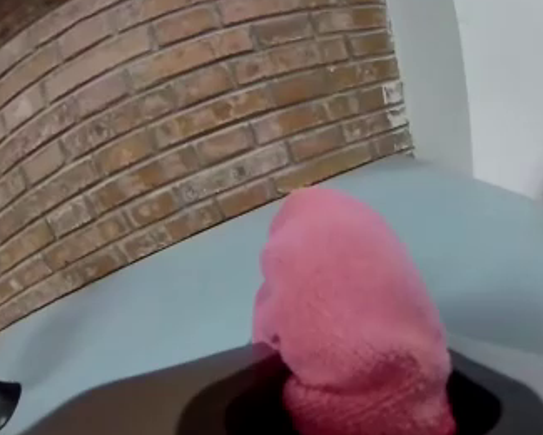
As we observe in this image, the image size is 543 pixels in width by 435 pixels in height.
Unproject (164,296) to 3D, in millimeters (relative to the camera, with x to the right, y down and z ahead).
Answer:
(-166, 119, 382)

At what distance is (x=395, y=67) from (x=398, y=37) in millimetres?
68

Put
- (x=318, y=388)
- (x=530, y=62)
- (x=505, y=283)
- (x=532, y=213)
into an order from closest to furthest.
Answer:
1. (x=318, y=388)
2. (x=505, y=283)
3. (x=532, y=213)
4. (x=530, y=62)

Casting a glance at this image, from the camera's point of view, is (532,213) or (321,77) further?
(321,77)

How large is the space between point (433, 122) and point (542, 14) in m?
0.402

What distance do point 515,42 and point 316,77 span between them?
42.4cm

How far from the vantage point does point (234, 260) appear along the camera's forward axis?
1.305 ft

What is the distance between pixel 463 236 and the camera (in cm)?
23.5

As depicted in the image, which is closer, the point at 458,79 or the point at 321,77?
the point at 458,79

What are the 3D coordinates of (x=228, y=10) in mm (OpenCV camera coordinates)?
(-100, -369, 392)

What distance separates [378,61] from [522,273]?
49.6cm

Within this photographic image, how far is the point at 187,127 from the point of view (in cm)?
46.4

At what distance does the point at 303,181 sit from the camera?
534 millimetres

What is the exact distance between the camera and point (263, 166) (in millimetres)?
511

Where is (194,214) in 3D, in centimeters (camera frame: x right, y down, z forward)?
(-15.7, -0.5, 52.7)

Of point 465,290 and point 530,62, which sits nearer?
point 465,290

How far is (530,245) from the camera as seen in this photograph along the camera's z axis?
0.573 feet

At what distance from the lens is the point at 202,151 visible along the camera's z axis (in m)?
0.484

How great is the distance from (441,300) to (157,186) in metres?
0.503

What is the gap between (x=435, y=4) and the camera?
290 millimetres

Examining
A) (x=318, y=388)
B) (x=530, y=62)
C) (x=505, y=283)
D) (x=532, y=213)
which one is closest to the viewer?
(x=318, y=388)

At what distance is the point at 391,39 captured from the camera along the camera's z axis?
435mm

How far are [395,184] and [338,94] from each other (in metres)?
0.226
